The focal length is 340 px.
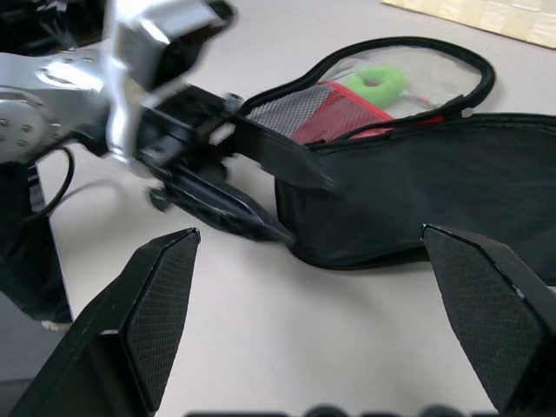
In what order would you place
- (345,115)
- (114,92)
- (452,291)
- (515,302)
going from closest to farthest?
(515,302) → (452,291) → (114,92) → (345,115)

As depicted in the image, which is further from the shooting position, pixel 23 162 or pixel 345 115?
pixel 345 115

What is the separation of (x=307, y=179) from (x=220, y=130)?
70mm

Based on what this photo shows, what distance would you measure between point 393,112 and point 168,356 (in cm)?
33.9

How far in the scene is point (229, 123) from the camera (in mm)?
218

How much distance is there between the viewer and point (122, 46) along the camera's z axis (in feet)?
0.558

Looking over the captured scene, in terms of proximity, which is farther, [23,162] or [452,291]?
[23,162]

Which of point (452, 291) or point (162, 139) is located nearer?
point (452, 291)

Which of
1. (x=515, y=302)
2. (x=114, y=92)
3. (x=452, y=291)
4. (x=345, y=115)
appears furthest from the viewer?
(x=345, y=115)

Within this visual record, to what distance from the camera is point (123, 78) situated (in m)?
0.184

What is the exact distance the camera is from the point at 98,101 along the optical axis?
8.58 inches

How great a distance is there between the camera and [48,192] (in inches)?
12.98

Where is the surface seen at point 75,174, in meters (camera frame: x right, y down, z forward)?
(-0.205, -0.035, 0.351)

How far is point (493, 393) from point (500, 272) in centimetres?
2.5

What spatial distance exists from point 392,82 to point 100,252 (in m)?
0.342

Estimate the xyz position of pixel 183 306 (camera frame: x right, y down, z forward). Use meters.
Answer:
(-0.023, 0.026, 0.089)

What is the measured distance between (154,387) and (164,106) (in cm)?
16.2

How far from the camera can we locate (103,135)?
0.743ft

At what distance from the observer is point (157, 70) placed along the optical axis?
17.1 centimetres

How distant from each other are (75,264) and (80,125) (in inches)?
4.42

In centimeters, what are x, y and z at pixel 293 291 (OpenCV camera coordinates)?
(1.3, 5.5, 22.6)

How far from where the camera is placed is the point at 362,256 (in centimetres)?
22.3

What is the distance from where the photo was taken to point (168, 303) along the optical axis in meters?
0.077
